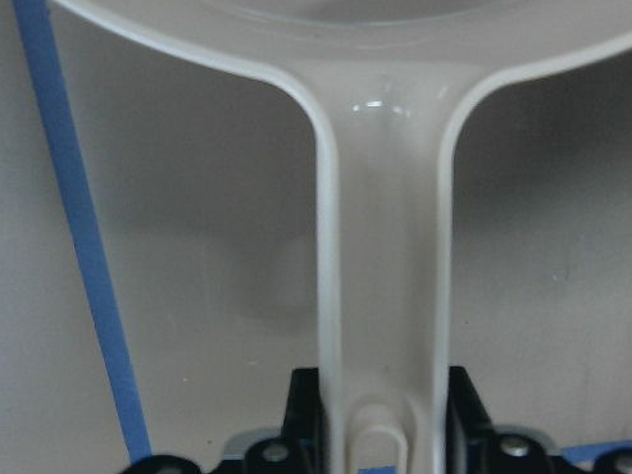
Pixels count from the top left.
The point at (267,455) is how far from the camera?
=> The camera sees the point at (267,455) at a depth of 0.108 metres.
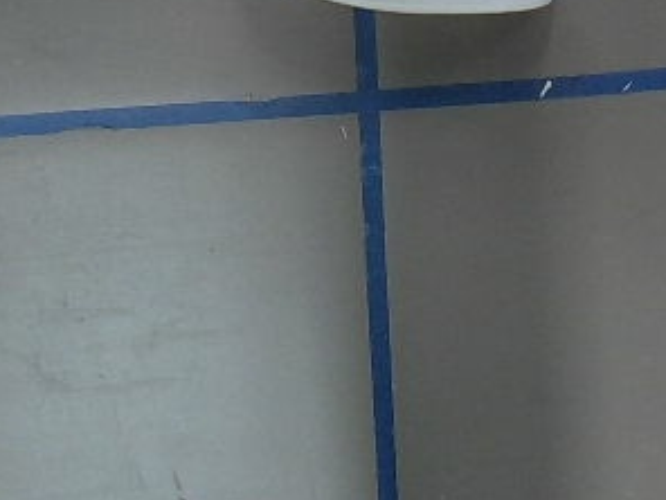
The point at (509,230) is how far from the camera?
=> The camera sees the point at (509,230) at a depth of 0.502 metres.
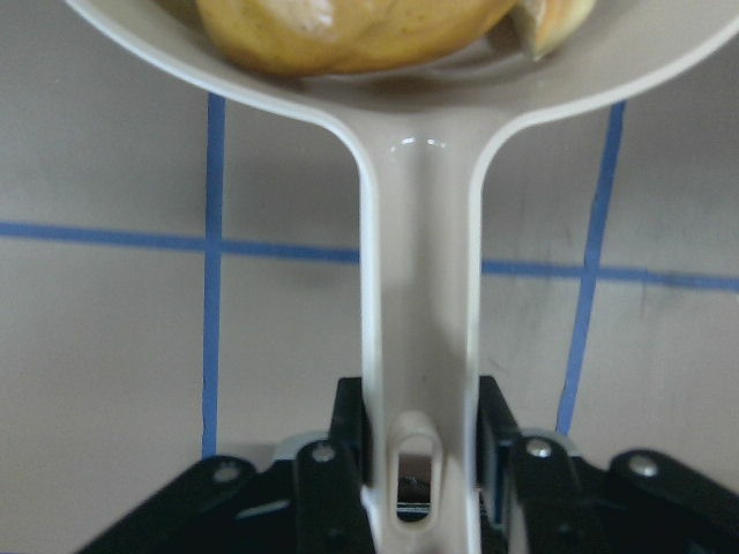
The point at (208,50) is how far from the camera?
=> The camera sees the point at (208,50) at a depth of 0.156 metres.
